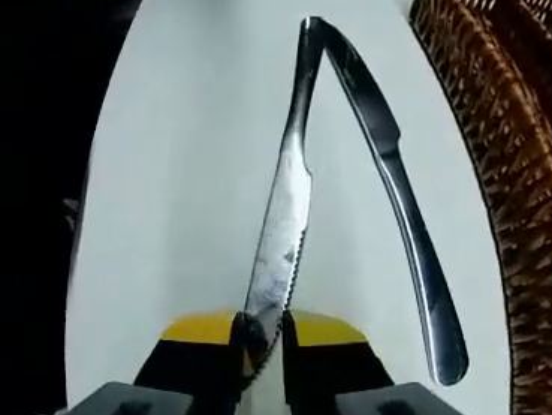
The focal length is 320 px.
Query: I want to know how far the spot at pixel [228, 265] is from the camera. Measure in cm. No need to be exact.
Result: 13 cm
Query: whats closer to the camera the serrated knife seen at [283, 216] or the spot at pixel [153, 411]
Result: The spot at pixel [153, 411]
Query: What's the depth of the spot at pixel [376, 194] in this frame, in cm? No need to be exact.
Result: 15 cm
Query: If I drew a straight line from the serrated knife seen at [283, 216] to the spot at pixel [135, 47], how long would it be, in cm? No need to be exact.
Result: 17 cm
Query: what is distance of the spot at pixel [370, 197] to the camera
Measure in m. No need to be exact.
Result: 0.15 m
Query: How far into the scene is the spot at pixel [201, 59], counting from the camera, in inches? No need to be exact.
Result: 7 in
